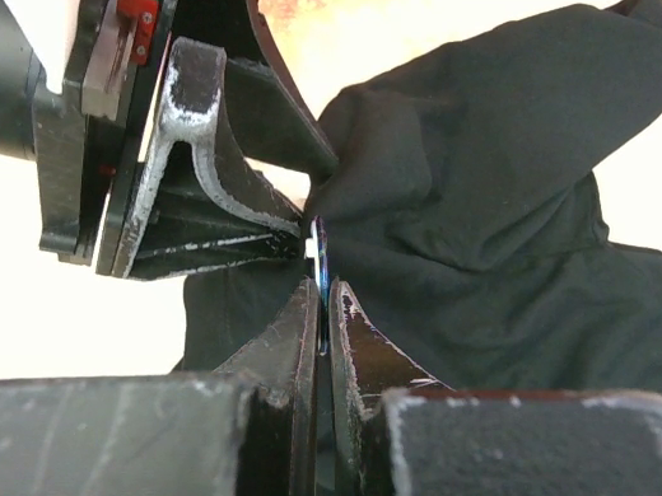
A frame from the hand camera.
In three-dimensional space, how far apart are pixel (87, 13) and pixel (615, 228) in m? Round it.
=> 0.29
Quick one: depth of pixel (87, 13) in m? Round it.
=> 0.09
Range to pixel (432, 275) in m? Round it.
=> 0.25
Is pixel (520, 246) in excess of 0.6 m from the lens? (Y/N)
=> N
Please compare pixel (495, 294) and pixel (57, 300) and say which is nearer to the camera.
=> pixel (495, 294)
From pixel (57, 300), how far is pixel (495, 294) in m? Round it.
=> 0.26
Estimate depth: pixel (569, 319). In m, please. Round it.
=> 0.25
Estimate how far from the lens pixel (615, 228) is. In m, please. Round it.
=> 0.29
